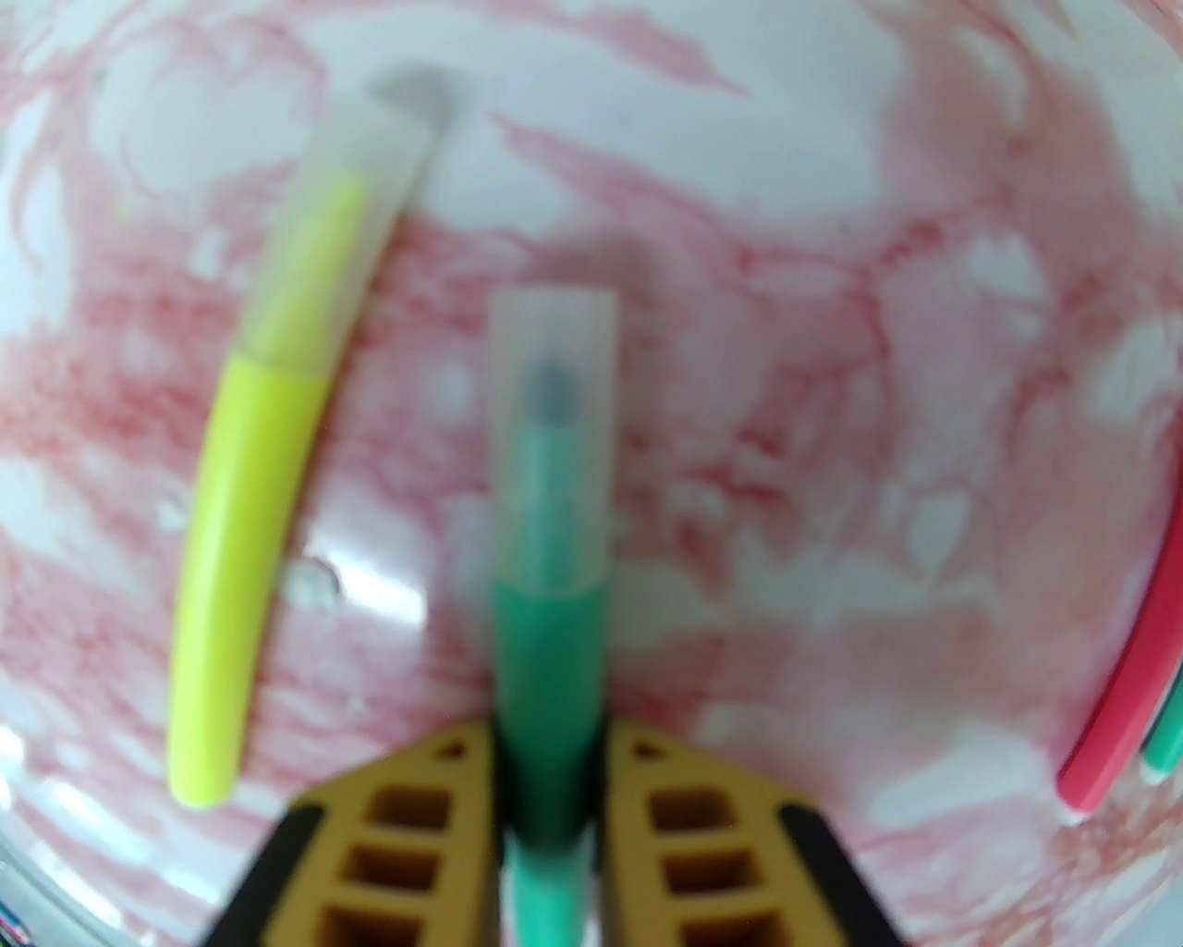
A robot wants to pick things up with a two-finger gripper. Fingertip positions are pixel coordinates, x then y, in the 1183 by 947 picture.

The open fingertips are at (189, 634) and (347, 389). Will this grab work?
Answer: No

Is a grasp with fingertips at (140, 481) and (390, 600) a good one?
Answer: Yes

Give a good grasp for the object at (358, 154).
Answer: [[164, 486], [351, 590]]

